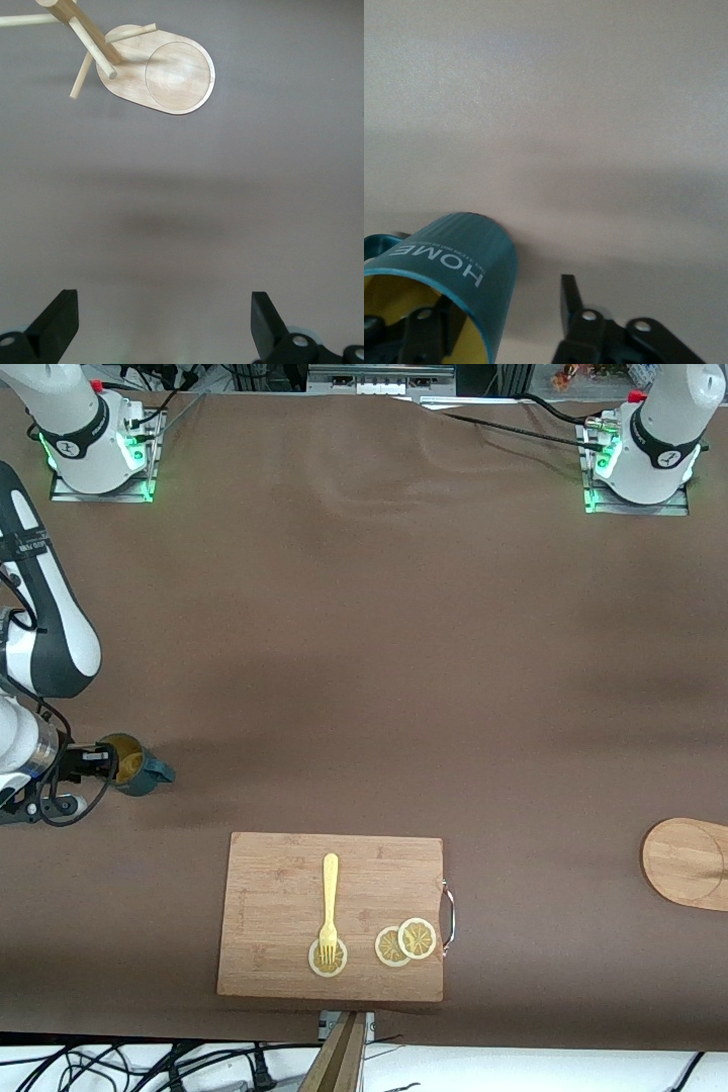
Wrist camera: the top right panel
[request] What is the direct line distance between the point at [519, 194] and the point at [616, 161]?
A. 6.7 cm
B. 9.8 cm
[reply] A
[request] Between the cup near [454, 261] and the point at [544, 68], how far is it?
A. 12.5 cm
B. 8.0 cm
C. 3.3 cm
D. 5.1 cm
[reply] A
[request] distance camera the cup near [454, 261]
A. 7.0 cm
B. 13.0 cm
C. 44.5 cm
D. 24.1 cm
[reply] B
[request] How far does the camera sit from the point at [412, 156]?
A. 19.6 cm
B. 13.6 cm
C. 28.2 cm
D. 9.4 cm
[reply] A
